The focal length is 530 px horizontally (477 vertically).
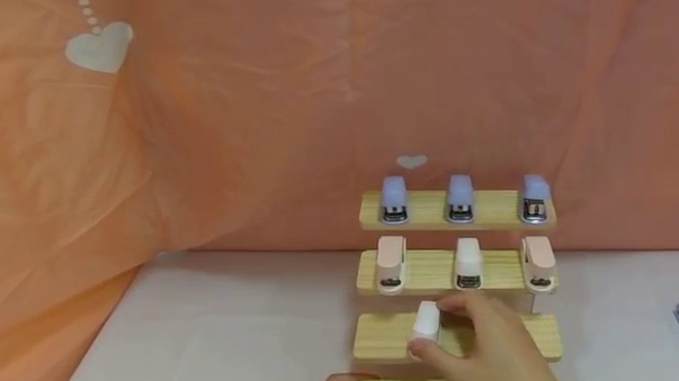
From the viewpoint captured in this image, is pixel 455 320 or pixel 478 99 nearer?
pixel 478 99

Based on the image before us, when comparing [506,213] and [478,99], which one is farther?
[506,213]

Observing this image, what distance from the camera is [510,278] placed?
0.515 metres

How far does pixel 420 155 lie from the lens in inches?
21.45

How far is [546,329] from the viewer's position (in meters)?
0.505

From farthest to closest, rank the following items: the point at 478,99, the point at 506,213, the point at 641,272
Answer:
the point at 641,272 > the point at 506,213 > the point at 478,99

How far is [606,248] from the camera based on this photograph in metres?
0.656

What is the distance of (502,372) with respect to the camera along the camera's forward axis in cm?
41.8

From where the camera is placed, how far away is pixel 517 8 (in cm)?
39.9

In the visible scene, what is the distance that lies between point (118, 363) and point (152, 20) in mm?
414

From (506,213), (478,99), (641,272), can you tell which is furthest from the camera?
(641,272)

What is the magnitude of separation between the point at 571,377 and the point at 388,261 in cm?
26.3

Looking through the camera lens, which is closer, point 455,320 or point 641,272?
point 455,320

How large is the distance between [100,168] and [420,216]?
309mm

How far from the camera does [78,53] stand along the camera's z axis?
489 millimetres

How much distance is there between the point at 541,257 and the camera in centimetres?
48.0

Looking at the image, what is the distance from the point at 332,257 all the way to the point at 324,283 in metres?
0.050

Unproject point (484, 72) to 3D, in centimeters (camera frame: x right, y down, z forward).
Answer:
(12.7, -11.5, 45.1)

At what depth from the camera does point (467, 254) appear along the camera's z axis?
19.74 inches

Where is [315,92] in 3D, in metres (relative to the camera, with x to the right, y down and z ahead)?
(-0.019, -0.096, 0.483)

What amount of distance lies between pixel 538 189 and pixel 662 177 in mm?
185

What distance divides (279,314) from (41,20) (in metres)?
0.420

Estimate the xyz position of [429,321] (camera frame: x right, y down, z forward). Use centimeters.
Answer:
(8.4, 13.7, 49.4)
